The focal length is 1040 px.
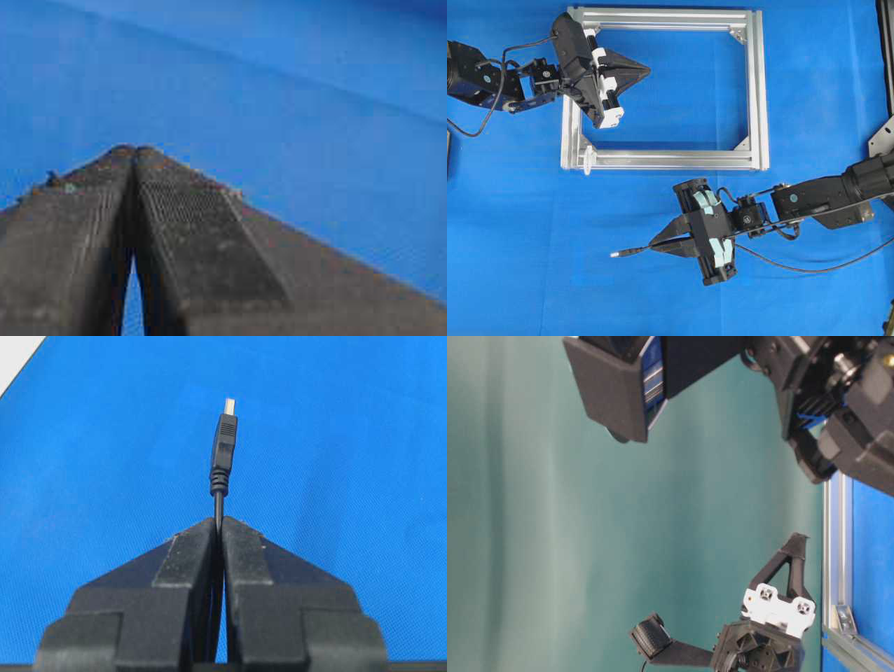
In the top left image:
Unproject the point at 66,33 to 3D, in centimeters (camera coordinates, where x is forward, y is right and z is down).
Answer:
(30.1, -4.6, -3.9)

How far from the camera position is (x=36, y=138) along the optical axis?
10.93 inches

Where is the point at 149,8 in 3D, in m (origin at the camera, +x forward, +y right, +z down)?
(0.311, -0.022, -0.048)

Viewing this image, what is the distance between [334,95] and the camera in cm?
30.1

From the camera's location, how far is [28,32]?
0.982 ft

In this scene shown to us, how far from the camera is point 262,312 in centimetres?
7.8

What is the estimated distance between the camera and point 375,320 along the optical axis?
0.250 feet

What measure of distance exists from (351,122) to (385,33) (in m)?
0.04

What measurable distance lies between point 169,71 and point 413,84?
71mm

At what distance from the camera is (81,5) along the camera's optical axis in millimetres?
308

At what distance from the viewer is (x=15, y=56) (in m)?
0.29

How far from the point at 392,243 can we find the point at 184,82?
0.07 metres

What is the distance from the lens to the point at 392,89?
306 millimetres

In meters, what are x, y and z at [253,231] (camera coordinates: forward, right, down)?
(0.103, 0.003, 0.006)

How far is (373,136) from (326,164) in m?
0.02

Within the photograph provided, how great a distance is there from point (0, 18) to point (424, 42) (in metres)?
0.13

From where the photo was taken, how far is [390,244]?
0.27m

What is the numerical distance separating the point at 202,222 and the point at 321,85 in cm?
20.0

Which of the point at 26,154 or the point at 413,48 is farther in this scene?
the point at 413,48
